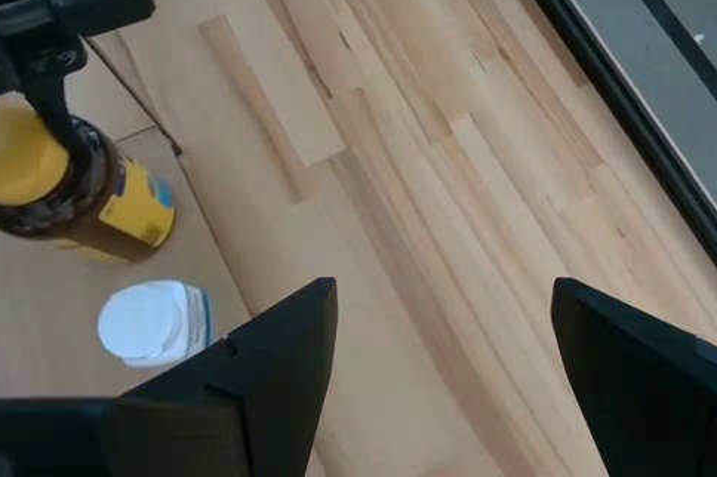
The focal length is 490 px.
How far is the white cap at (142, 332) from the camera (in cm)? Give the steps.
True size: about 4.5 cm
Endpoints: (142, 283), (142, 365)
Size in the image = 365 - 283 = 82 px
Depth = focal length * true size / size in the image = 490 * 4.5 / 82 = 26.9 cm
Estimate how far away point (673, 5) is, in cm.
162.7
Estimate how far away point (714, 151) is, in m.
1.503
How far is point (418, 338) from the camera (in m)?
0.406
